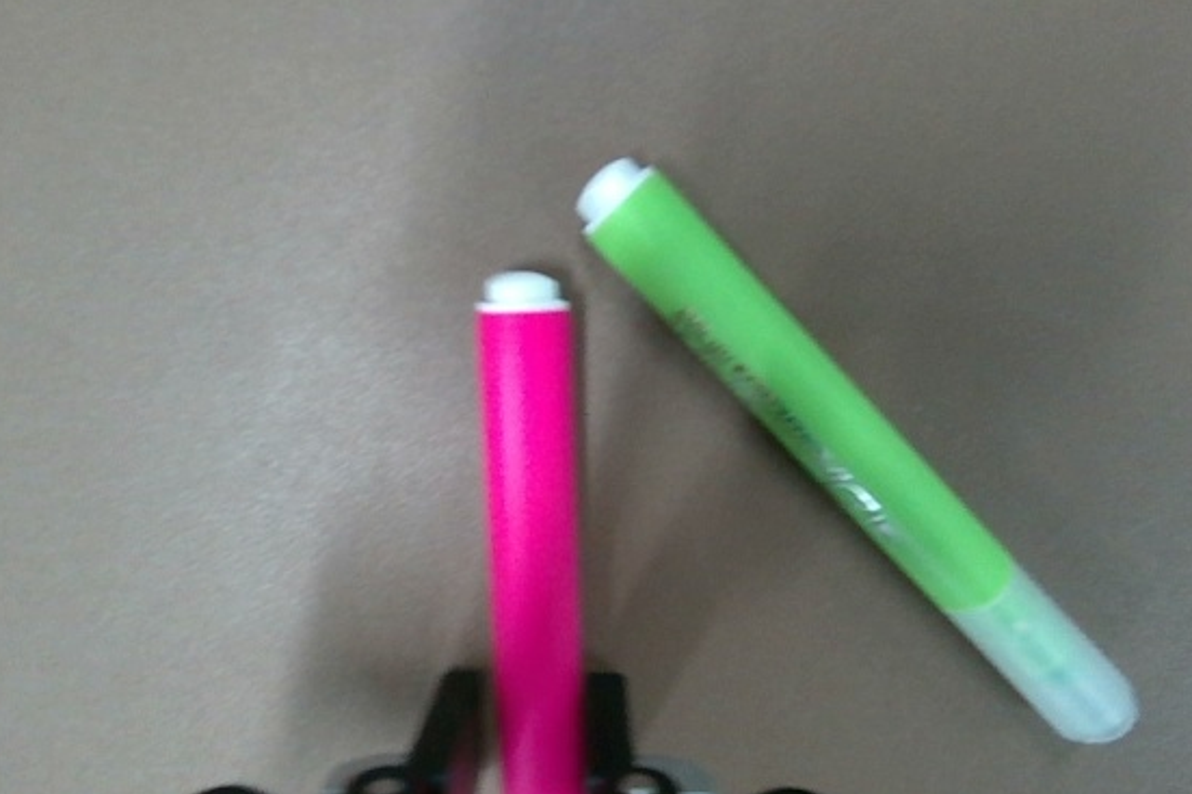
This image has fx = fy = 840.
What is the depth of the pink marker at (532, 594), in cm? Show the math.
Real size ≈ 1.4 cm
Edge pixels: (491, 597), (578, 592)
Size in the image = √((578 − 491)² + (597 − 592)²) = 87 px
Depth = focal length × real size ÷ size in the image = 840 × 1.4 ÷ 87 = 13.5 cm
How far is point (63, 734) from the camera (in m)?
0.154
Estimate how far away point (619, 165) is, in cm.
13.6
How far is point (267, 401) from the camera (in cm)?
14.6
